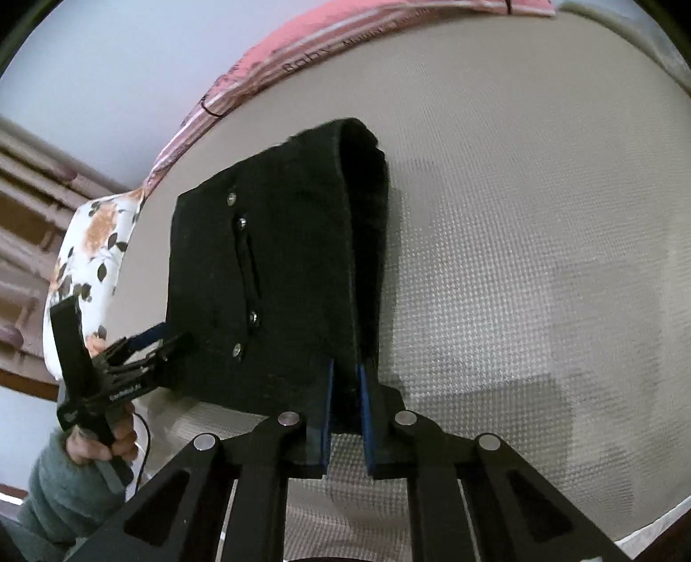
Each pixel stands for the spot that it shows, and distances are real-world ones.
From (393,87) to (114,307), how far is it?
0.685m

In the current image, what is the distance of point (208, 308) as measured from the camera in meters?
0.211

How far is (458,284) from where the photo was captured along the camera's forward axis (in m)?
0.150

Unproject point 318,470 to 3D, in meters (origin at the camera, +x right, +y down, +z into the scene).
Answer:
(-0.008, 0.052, 0.064)

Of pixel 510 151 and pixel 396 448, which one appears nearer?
pixel 396 448

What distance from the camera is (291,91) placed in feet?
1.193

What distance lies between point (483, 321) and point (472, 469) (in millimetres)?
93

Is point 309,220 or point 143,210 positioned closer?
point 309,220

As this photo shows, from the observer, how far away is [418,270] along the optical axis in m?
0.166

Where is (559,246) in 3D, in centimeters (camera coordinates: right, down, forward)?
(12.4, -2.2, 12.5)

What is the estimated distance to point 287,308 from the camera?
0.157 meters

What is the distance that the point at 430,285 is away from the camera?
158 millimetres

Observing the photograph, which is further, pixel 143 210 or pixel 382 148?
pixel 143 210

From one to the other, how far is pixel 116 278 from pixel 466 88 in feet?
2.769

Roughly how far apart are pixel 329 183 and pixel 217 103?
1.648 feet

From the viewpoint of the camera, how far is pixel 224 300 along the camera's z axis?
0.195m

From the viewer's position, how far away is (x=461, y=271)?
15.2cm

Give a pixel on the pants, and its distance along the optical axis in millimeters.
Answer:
(269, 278), 168 millimeters

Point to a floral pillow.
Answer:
(91,243)
